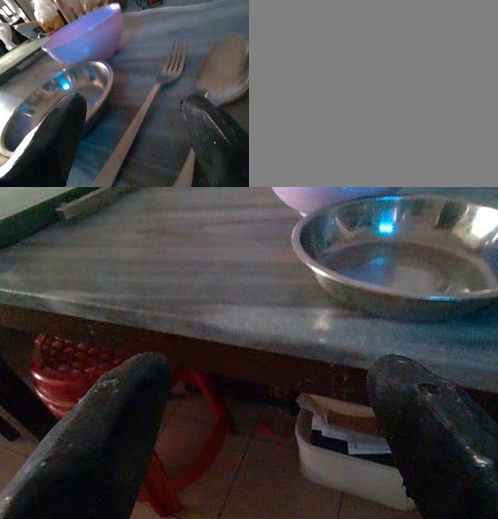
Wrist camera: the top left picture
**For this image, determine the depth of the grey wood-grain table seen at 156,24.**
I'd estimate 35.2 cm.

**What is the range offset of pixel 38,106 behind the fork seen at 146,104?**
It's 7.1 cm farther away.

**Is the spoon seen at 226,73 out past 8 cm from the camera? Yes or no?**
Yes.

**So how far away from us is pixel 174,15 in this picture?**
Its depth is about 34.3 cm.

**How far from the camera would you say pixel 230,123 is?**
Somewhere near 6.4 cm.

